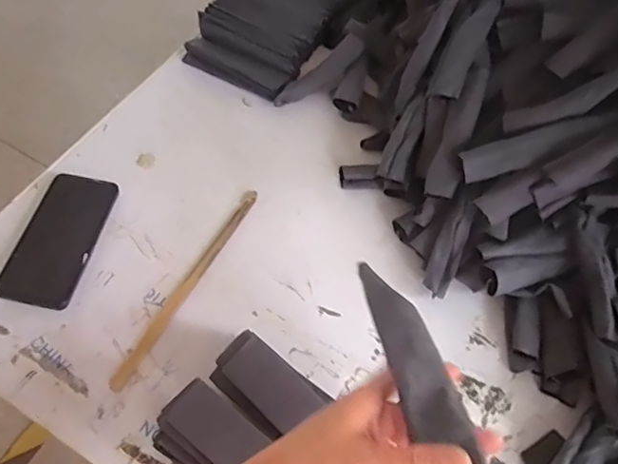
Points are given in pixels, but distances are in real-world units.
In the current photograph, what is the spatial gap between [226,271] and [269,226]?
3.02 inches

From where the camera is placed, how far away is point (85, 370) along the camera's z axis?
518mm

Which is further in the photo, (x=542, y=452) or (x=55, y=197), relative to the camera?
(x=55, y=197)

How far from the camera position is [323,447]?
1.046 ft

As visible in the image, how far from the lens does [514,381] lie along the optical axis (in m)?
0.559

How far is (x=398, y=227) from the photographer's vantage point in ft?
2.067

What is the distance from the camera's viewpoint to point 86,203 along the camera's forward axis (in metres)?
0.607

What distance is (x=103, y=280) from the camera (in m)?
0.566

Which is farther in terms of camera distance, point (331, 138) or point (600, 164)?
point (331, 138)

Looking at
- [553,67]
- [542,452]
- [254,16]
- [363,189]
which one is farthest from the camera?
[254,16]

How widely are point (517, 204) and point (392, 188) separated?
140 millimetres

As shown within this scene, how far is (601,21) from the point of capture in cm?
54.1

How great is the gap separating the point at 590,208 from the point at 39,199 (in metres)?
0.598

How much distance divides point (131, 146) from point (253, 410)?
0.365 metres

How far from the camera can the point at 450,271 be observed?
0.581m

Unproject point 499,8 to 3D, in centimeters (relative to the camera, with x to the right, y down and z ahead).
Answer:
(21.1, -24.8, 60.9)

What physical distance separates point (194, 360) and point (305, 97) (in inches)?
15.27

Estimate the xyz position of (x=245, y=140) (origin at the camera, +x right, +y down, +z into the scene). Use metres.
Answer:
(-0.083, -0.119, 0.695)

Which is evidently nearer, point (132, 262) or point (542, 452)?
point (542, 452)

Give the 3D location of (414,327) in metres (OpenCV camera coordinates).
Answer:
(0.067, 0.061, 0.347)

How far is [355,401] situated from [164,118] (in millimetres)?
480

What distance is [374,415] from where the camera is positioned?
33.9 centimetres

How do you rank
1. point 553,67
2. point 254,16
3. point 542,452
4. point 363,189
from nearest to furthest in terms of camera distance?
1. point 542,452
2. point 553,67
3. point 363,189
4. point 254,16
